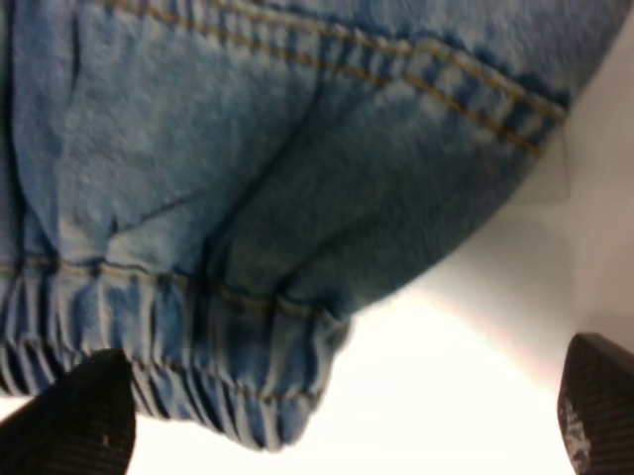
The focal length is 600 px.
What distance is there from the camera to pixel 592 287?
11.5 centimetres

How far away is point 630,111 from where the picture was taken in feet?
0.353

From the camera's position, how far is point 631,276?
113mm

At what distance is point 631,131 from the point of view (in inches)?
4.26
